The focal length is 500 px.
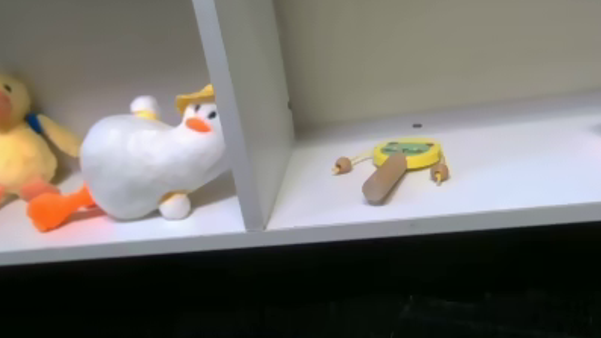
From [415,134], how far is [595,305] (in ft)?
0.605

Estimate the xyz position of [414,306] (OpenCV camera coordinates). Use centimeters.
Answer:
(8.1, 10.0, 35.4)

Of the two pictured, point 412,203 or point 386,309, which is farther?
point 386,309

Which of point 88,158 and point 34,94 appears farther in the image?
point 34,94

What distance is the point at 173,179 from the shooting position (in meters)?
0.343

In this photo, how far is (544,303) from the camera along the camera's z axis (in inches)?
13.30

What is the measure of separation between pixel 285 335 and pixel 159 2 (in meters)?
0.306

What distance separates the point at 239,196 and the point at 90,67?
0.259 m

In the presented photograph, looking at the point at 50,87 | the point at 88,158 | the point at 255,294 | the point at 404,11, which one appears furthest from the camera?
the point at 50,87

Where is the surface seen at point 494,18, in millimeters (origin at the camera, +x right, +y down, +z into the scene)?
(163, -126, 442)

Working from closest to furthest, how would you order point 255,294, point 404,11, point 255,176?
point 255,176
point 255,294
point 404,11

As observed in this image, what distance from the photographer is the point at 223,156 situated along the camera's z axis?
34.2cm

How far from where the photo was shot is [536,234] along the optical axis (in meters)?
0.411

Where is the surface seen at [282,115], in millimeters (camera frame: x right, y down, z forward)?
(-16, -44, 426)

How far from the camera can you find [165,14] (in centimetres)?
45.0

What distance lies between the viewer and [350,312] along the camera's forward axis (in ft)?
1.179

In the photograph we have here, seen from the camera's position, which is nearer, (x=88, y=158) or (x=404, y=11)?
(x=88, y=158)

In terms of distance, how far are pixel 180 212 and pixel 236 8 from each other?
14.2 cm

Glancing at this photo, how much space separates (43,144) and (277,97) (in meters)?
0.231

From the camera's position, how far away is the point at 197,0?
0.267 meters

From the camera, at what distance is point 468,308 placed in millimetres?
344

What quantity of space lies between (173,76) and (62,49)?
10.9cm

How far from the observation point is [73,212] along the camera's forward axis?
1.255ft
